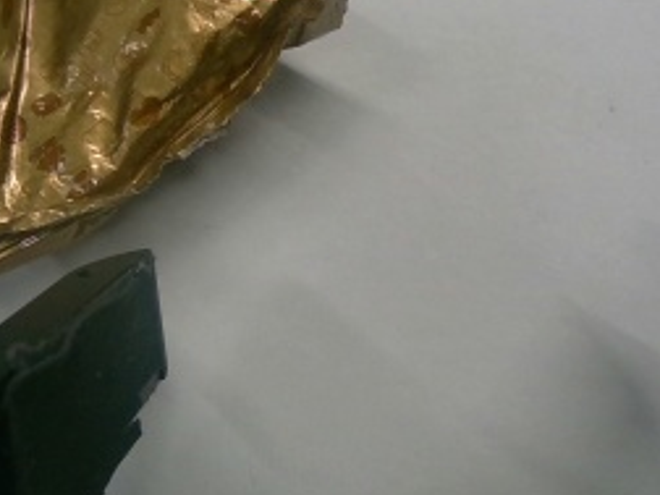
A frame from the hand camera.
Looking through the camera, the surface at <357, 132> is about 133 millimetres away.
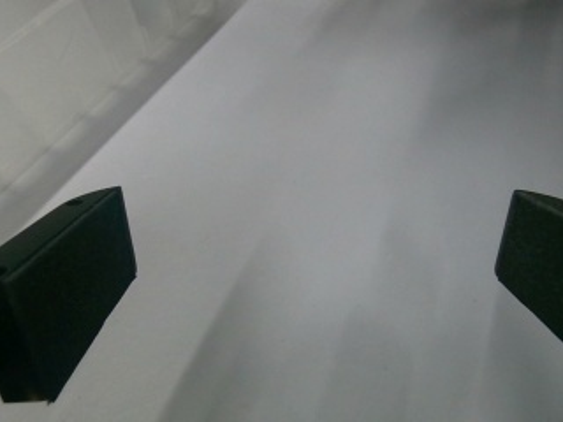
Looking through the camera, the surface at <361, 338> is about 122 millimetres away.
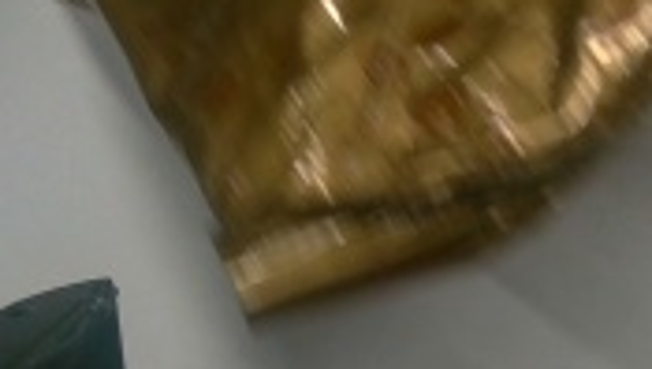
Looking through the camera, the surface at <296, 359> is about 135 millimetres away.
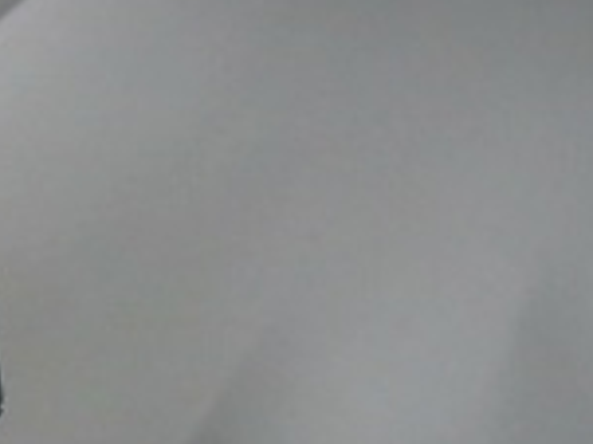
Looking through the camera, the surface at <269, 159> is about 171 millimetres away.
